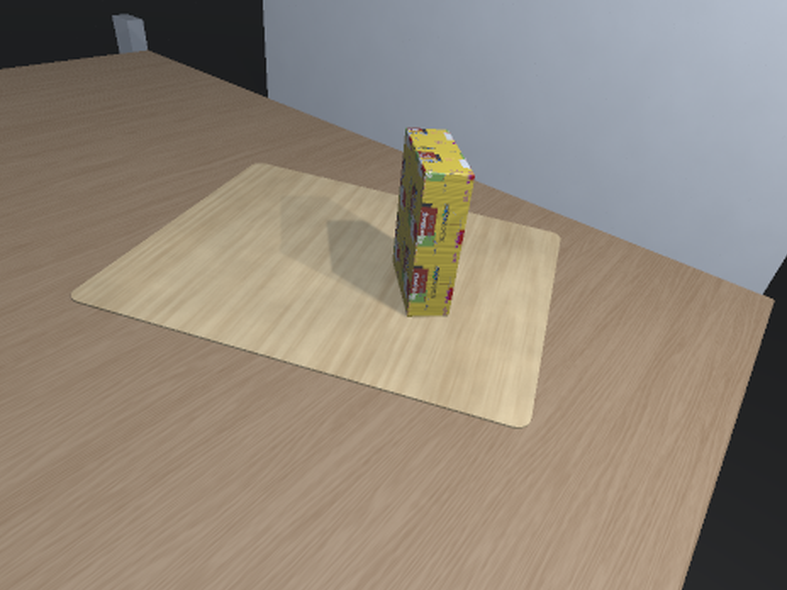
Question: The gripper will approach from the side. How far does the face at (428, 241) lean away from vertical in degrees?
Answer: 0 degrees

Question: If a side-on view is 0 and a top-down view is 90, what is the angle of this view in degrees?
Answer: 36 degrees

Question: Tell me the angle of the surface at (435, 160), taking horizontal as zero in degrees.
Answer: 0 degrees

